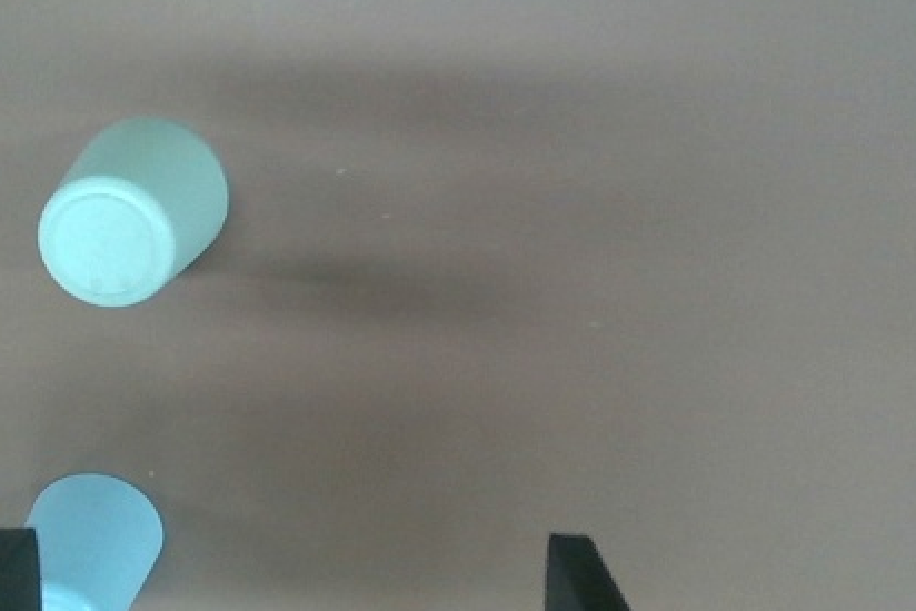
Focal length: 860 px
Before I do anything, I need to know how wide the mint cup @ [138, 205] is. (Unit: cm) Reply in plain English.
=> The mint cup @ [138, 205] is roughly 6.3 cm across.
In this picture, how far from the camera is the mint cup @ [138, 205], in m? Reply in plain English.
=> The distance from the camera to the mint cup @ [138, 205] is 0.345 m.
